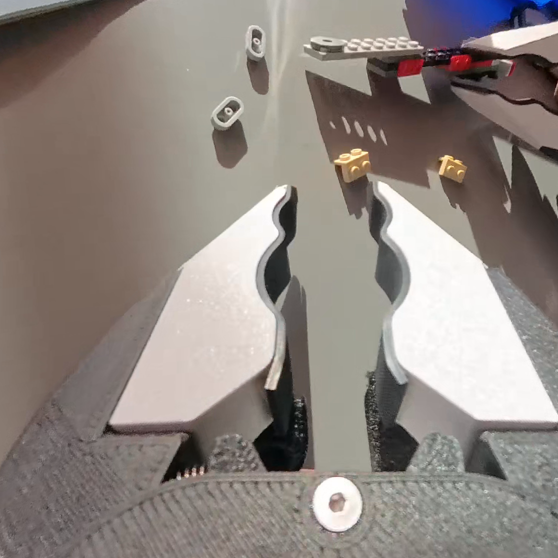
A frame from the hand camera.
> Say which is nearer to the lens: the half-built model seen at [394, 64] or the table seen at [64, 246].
The table
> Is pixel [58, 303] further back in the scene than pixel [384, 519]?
Yes
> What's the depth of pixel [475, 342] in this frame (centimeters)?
7.3cm
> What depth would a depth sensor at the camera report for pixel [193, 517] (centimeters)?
5.5cm
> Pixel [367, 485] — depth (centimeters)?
5.5cm
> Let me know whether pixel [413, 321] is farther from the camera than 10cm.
No
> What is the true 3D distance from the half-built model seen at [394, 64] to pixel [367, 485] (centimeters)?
19.9cm
